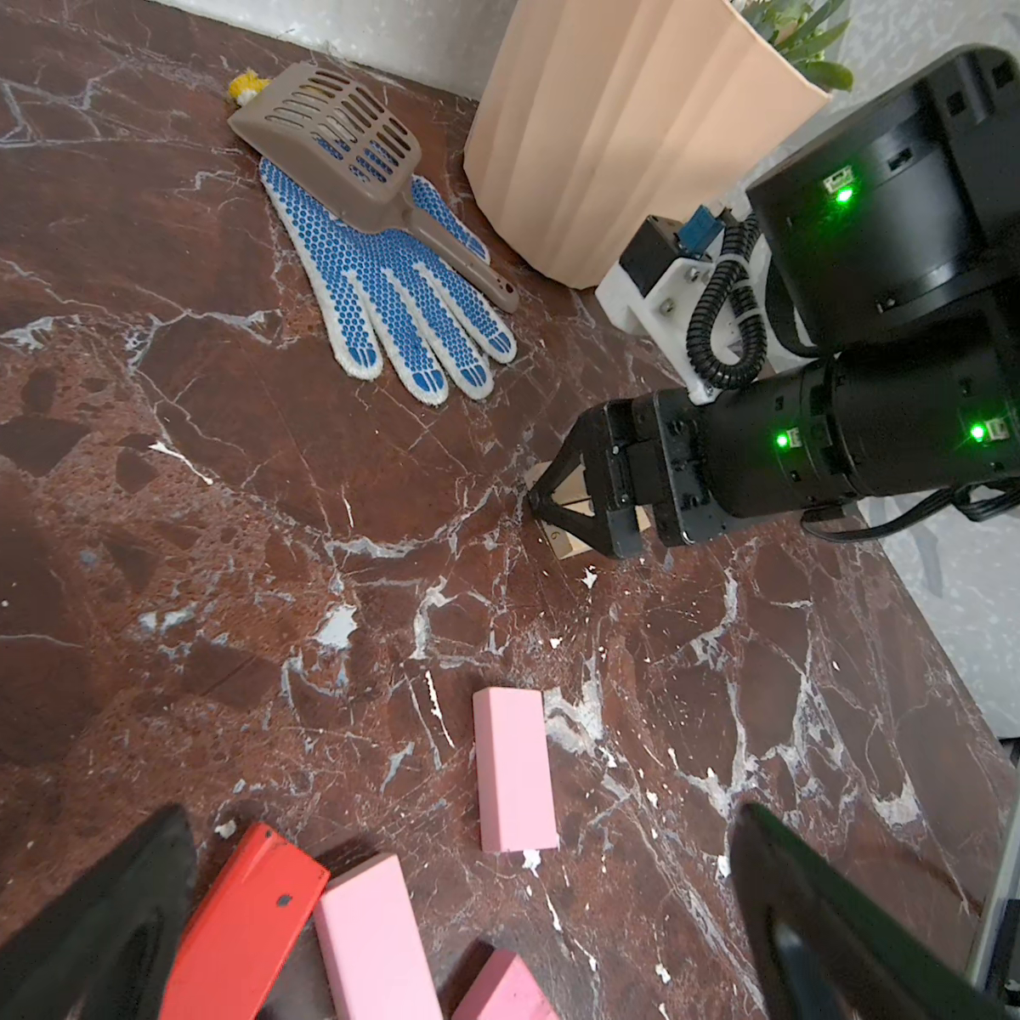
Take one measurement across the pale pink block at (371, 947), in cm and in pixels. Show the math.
Real size: about 3.1 cm
Endpoints: (324, 961), (418, 935)
Apparent size = sqrt((418 - 324)^2 + (961 - 935)^2) = 98 px
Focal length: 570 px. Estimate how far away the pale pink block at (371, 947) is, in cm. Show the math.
Depth = focal length * real size / apparent size = 570 * 3.1 / 98 = 18.0 cm
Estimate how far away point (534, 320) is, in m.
0.413
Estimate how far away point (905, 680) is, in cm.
48.1
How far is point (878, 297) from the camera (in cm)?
17.7
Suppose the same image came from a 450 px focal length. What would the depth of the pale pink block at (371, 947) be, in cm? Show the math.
Depth = focal length * real size / apparent size = 450 * 3.1 / 98 = 14.2 cm
